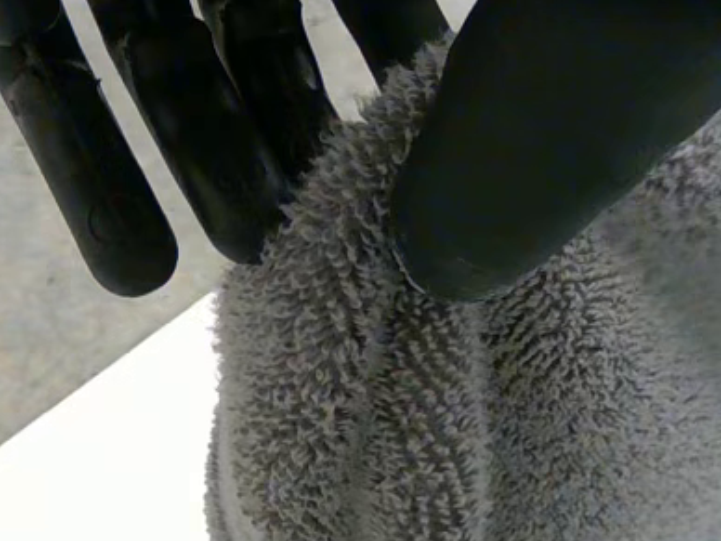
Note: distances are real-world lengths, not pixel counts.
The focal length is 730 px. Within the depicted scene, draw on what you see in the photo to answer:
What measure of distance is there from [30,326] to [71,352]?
4.5 centimetres

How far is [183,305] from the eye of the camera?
2.331ft

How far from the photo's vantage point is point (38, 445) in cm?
61.9

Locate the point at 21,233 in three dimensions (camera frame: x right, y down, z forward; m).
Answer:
(-0.293, -0.032, 0.619)

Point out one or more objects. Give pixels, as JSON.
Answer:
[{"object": "towel", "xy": [487, 469]}]

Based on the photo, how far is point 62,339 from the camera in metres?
0.659

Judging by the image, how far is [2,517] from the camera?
547mm

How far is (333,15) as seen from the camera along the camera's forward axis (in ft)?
2.387

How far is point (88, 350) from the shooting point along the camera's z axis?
0.673 metres

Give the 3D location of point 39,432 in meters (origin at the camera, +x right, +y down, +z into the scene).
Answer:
(-0.285, 0.144, 0.637)

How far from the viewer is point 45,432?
2.073 feet

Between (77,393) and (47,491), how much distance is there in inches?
5.18

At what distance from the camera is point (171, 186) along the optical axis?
676 millimetres
